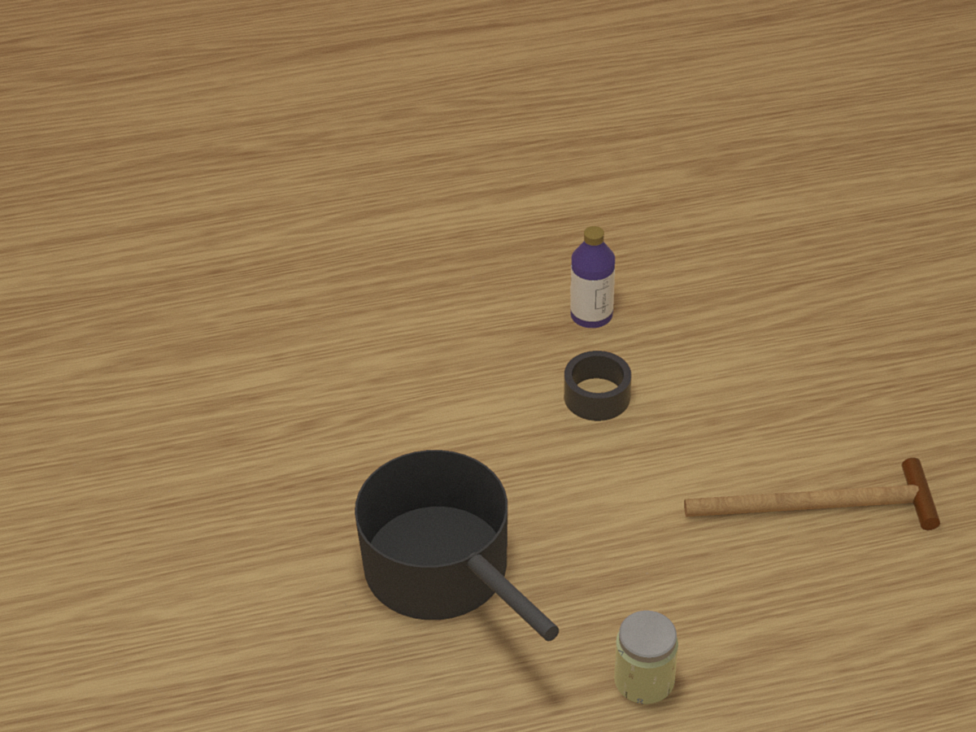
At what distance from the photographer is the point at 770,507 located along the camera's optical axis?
2.243 meters

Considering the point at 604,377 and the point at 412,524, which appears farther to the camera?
the point at 604,377

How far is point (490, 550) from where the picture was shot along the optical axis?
209.4cm

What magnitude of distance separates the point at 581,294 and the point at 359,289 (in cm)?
36.6

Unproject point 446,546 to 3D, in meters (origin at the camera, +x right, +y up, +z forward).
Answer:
(-0.057, -0.245, 2.225)

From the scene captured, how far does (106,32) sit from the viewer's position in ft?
10.303

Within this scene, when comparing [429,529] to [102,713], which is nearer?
[102,713]

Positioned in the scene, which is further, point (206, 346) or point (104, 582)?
point (206, 346)

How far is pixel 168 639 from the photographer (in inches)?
83.87

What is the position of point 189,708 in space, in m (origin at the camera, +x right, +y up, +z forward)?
(-0.375, -0.429, 2.056)

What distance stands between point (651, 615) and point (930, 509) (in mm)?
462

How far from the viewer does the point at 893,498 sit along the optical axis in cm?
224.7

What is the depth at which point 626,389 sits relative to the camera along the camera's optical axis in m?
2.373

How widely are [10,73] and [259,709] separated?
4.985 feet

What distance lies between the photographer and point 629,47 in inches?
120.61

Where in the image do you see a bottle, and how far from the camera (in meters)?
(592, 281), 2.458 meters

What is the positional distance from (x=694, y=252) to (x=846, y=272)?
0.792ft

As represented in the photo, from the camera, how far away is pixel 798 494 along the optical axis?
224.8 centimetres
